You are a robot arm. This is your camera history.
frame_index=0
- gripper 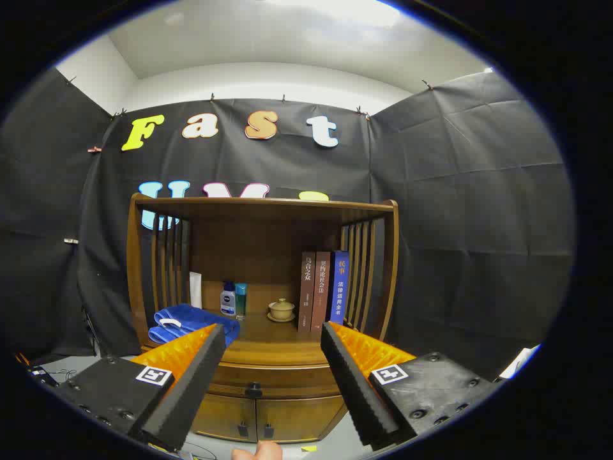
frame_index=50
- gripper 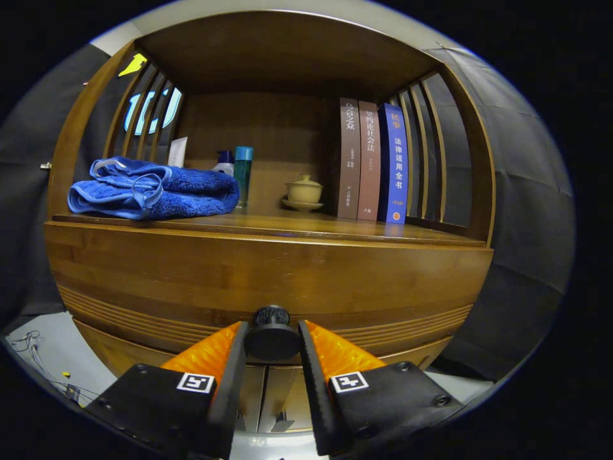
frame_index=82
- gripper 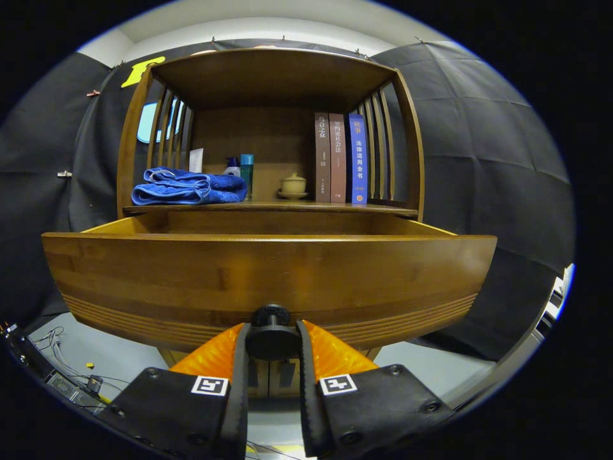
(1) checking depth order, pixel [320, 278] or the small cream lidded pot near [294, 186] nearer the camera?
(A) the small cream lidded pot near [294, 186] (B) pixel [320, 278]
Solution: B
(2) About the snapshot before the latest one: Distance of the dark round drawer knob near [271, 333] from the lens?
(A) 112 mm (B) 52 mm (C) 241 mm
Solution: A
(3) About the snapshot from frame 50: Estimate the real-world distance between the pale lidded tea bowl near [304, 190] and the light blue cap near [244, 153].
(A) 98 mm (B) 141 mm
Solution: B
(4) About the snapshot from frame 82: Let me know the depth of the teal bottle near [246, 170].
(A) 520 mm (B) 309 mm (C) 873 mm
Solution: A
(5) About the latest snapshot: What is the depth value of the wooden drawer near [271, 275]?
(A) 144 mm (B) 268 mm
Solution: A
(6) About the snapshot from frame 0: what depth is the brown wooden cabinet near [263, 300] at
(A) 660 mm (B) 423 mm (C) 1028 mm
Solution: A
